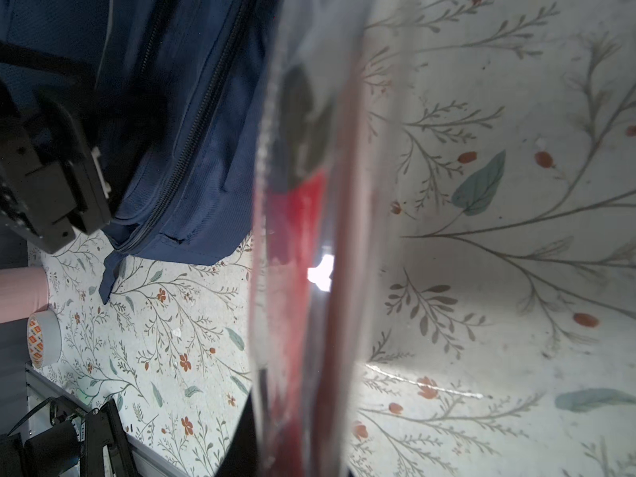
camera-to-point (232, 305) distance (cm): 23.7
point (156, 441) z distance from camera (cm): 30.2
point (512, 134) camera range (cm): 14.6
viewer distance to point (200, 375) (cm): 26.2
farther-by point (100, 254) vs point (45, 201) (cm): 24.3
